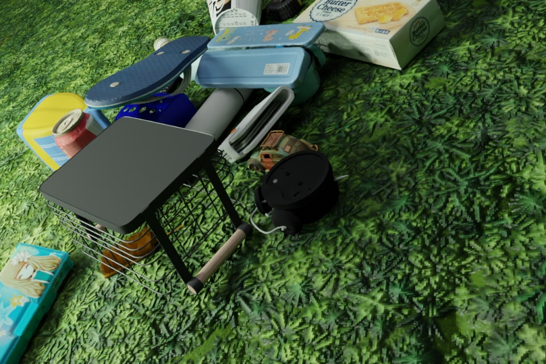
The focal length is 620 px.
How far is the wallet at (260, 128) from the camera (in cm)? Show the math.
Edges: (289, 87), (226, 159)
Actual size parallel to the image plane ≈ 13.8 cm
Size in pixels = sqrt((289 - 226)^2 + (159 - 87)^2) = 96 px
Distance = focal length * actual size / size in pixels = 620 * 13.8 / 96 = 89.1 cm
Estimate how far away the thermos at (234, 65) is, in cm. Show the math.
Edges: (195, 70), (285, 67)
Actual size parallel to the image plane ≈ 16.2 cm
Size in pixels = sqrt((285 - 195)^2 + (70 - 67)^2) = 90 px
Distance = focal length * actual size / size in pixels = 620 * 16.2 / 90 = 111.6 cm
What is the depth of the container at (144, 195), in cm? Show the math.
Edges: (89, 142), (206, 283)
Actual size parallel to the image plane ≈ 23.6 cm
Size in pixels = sqrt((206 - 89)^2 + (283 - 142)^2) = 183 px
Distance = focal length * actual size / size in pixels = 620 * 23.6 / 183 = 80.0 cm
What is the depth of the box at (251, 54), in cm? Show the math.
Edges: (195, 81), (324, 26)
Actual size parallel to the image plane ≈ 21.7 cm
Size in pixels = sqrt((324 - 195)^2 + (81 - 26)^2) = 140 px
Distance = focal length * actual size / size in pixels = 620 * 21.7 / 140 = 96.1 cm
